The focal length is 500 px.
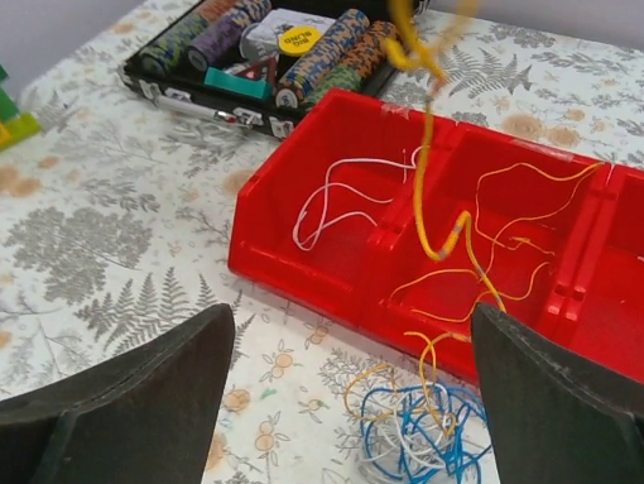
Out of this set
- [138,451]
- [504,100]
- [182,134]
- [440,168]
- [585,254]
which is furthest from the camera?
[182,134]

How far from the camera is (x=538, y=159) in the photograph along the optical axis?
1.193 ft

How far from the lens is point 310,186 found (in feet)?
1.475

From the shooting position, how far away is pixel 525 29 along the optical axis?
1.962ft

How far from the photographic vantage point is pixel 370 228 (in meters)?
0.435

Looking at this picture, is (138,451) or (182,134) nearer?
(138,451)

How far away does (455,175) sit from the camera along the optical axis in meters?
0.397

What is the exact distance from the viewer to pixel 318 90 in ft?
1.643

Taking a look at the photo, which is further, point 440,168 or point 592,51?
point 592,51

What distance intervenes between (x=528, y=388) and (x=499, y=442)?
0.092 ft

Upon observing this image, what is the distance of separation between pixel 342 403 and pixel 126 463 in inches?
11.11

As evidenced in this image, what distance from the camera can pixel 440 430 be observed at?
328 millimetres

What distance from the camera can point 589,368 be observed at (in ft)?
0.293

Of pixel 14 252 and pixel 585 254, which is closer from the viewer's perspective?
pixel 585 254

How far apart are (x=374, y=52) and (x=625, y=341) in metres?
0.377

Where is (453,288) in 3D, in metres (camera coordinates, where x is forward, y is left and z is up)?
(0.387, -0.105, -0.037)

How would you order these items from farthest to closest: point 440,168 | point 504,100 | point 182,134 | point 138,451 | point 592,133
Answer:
point 182,134 > point 504,100 > point 592,133 > point 440,168 > point 138,451

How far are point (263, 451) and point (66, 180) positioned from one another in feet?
1.220

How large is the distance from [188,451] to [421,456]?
0.812ft

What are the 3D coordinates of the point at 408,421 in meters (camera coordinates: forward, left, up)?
(0.334, -0.059, -0.123)

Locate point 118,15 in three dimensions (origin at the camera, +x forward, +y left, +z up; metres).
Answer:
(0.787, 0.313, 0.348)

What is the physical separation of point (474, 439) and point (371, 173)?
0.256m

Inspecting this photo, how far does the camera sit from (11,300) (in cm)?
45.2
